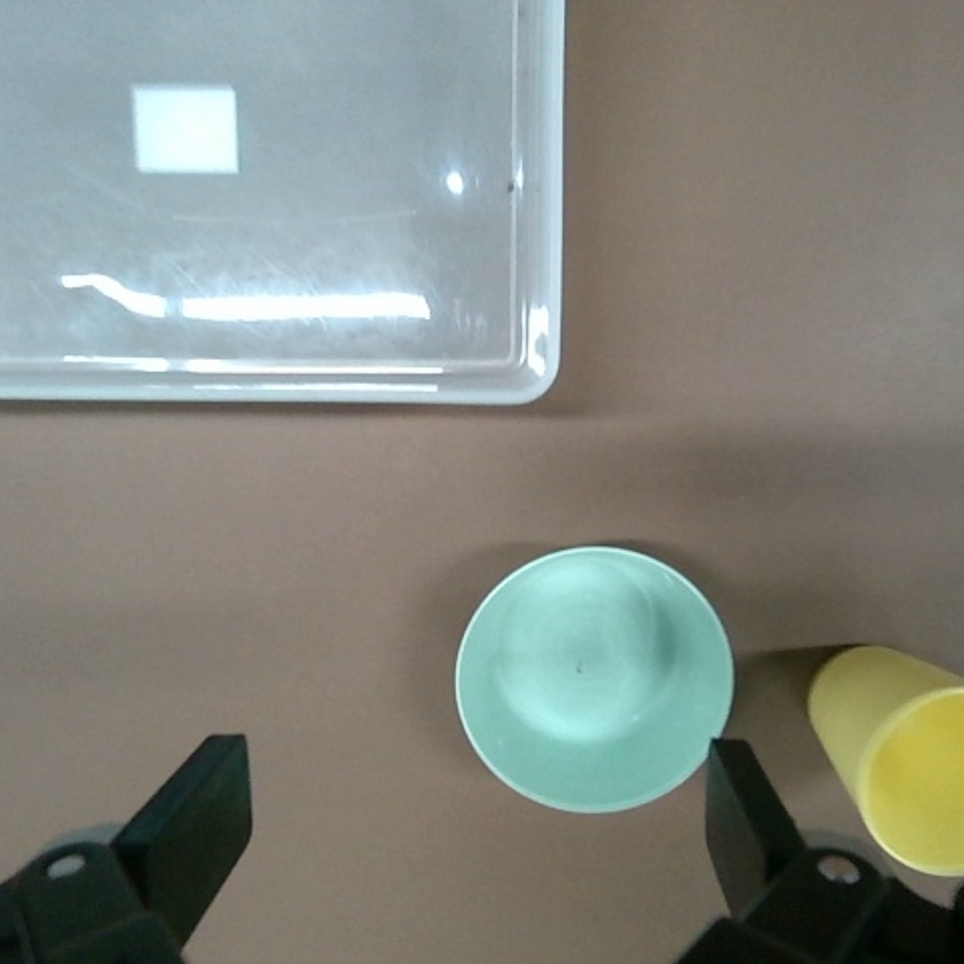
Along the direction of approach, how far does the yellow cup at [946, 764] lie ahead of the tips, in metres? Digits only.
0.170
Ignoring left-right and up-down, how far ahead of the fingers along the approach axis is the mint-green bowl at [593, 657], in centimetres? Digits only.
21.4
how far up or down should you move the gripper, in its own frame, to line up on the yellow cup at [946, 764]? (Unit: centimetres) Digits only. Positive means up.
-7.3
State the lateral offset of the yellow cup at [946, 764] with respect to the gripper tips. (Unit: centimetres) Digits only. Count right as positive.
+19.5
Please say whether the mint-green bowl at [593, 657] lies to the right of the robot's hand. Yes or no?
Yes.
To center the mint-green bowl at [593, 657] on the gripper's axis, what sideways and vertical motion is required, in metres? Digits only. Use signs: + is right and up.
[+0.043, -0.038]
